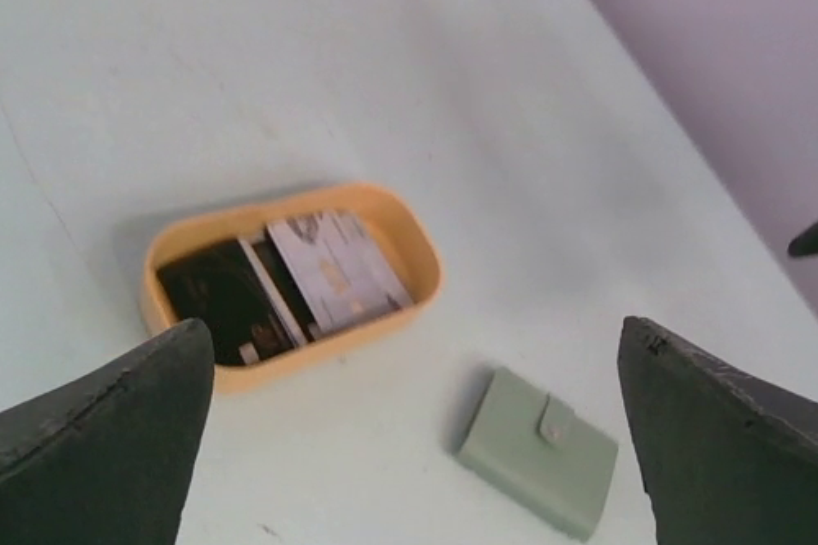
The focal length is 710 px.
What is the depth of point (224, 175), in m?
0.50
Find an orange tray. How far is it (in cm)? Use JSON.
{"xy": [396, 231], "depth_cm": 50.6}
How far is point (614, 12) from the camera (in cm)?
92.8
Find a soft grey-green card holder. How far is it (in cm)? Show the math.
Location: (532, 449)
Opposite edges: (477, 410), (605, 495)
Size in the image = √((605 − 477)² + (495 − 410)²) = 154 px
Actual size ≈ 10.5 cm
Depth = focal length × actual size / size in the image = 710 × 10.5 / 154 = 48.4 cm
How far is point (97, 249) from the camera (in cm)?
42.7
